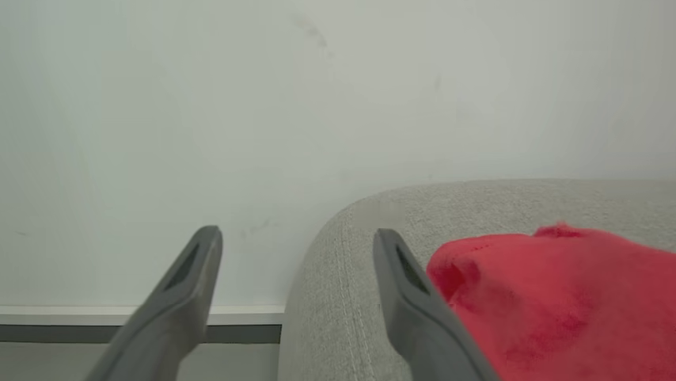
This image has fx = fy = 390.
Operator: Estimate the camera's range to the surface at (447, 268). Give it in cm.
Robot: Roughly 17.8 centimetres.
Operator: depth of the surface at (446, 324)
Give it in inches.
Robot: Roughly 3.1 inches.
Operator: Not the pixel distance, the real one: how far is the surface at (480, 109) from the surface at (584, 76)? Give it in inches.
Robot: Roughly 4.1 inches.
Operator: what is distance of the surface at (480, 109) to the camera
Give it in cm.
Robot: Roughly 41.3 centimetres.
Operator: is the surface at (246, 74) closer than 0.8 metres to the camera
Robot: Yes.
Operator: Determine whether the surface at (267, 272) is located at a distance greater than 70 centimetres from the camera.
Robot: No.
